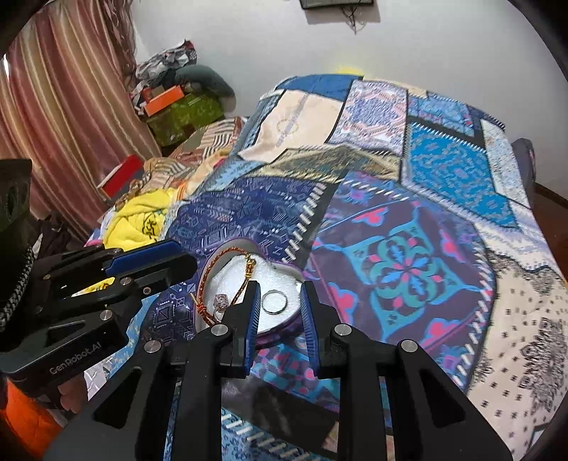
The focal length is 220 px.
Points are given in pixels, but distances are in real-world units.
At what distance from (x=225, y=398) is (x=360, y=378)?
145mm

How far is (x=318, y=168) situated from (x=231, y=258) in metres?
0.172

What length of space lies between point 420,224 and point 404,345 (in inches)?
6.76

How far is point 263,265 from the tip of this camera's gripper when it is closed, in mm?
73

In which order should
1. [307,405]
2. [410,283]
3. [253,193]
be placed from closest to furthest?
1. [307,405]
2. [410,283]
3. [253,193]

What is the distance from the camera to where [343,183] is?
9.66 inches

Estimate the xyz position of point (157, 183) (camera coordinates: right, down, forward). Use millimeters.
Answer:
(-462, -197, 749)

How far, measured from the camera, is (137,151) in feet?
4.733

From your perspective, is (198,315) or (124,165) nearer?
(198,315)

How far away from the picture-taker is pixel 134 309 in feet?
0.291

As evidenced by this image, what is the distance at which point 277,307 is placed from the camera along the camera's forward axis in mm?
170

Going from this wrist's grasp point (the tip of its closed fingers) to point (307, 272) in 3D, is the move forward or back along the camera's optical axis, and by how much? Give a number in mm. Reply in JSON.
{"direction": "forward", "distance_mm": 74}

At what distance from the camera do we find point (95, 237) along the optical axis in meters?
0.709

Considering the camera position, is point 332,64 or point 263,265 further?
point 332,64

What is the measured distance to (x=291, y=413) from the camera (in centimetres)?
13.0

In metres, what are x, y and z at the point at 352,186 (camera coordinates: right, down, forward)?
(0.088, -0.055, 0.240)

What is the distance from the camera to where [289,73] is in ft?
3.758

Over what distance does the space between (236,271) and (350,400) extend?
0.167m

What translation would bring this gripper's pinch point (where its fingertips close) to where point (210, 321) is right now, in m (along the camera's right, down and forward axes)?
(-0.055, 0.034, 0.033)

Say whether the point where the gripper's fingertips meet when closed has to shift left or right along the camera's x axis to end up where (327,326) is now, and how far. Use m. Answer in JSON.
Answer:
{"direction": "right", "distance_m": 0.020}

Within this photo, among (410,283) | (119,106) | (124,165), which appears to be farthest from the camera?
(119,106)

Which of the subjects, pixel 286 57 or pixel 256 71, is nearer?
pixel 286 57

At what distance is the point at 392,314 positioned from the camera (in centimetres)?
15.5

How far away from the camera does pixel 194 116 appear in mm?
1323

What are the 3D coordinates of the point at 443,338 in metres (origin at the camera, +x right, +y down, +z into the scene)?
(0.141, 0.088, 0.130)

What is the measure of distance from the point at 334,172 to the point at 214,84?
1507mm

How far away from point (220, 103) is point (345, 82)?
4.404 feet
